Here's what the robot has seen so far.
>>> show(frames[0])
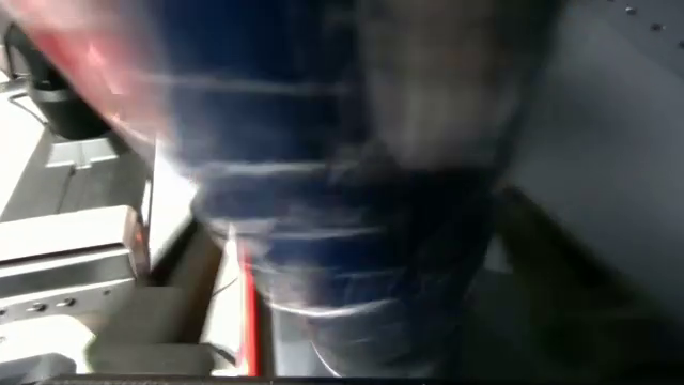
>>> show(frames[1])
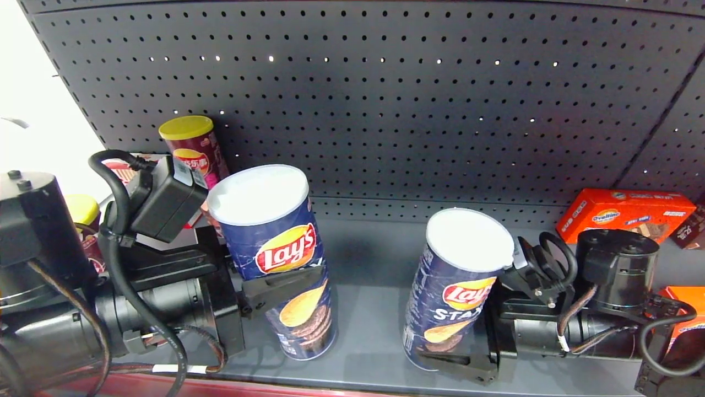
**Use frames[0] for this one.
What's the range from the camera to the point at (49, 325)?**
312 mm

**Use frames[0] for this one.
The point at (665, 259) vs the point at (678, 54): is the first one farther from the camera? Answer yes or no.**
No

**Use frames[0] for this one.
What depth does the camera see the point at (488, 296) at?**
184 mm

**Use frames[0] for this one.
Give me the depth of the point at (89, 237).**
352 mm

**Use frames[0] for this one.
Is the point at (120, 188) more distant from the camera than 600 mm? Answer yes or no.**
No

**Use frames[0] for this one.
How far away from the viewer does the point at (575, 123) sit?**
253 mm

